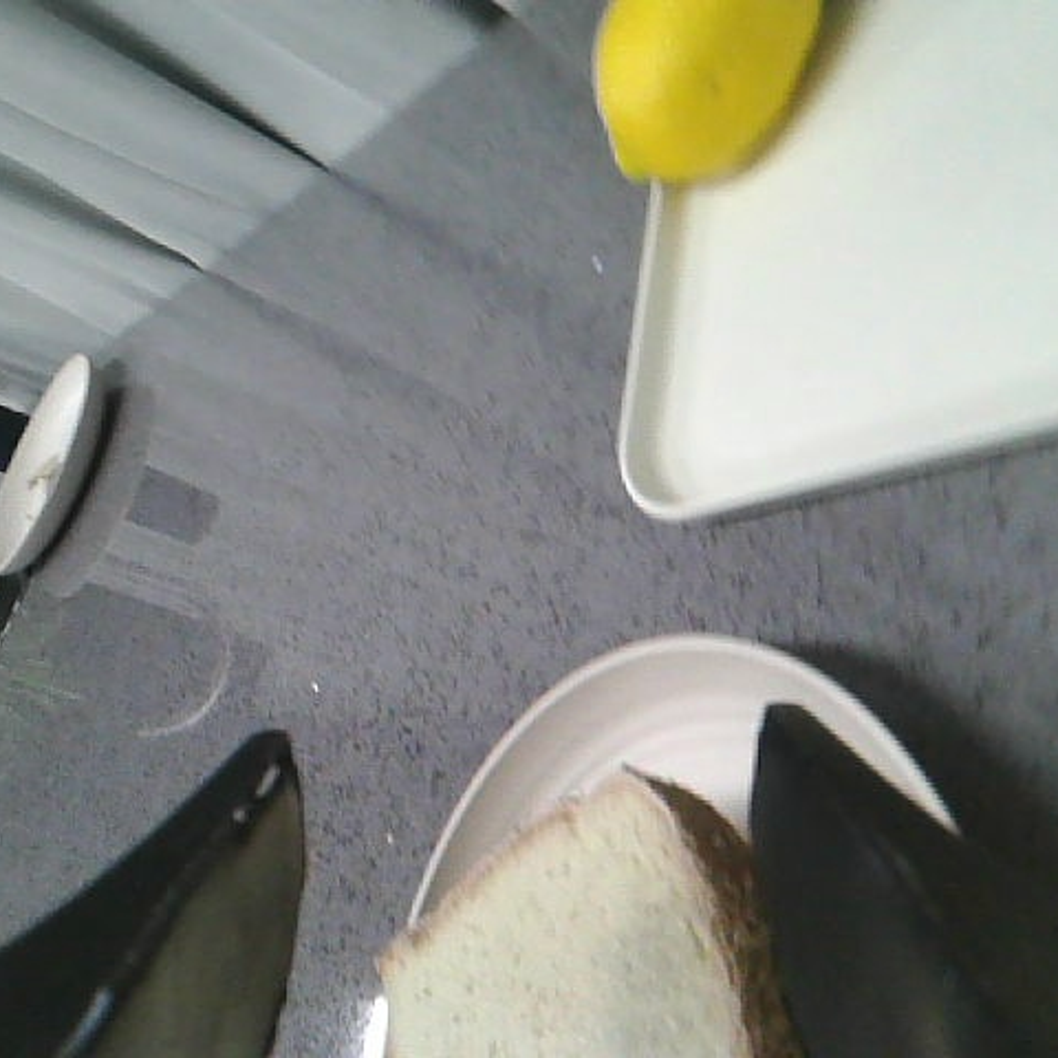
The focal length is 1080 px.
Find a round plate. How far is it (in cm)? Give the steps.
Pixel: (76, 395)
Endpoints: (1, 575), (92, 367)
Apparent span = √((92 − 1)² + (575 − 367)²) = 227 px
True span ≈ 20.4 cm
Distance from the camera = focal length × true span ÷ apparent span = 1080 × 20.4 ÷ 227 = 97.1 cm
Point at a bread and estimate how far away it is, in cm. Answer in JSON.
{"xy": [611, 937], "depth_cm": 21.2}
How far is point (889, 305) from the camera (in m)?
0.298
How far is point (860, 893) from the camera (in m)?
0.083
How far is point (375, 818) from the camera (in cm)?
38.8
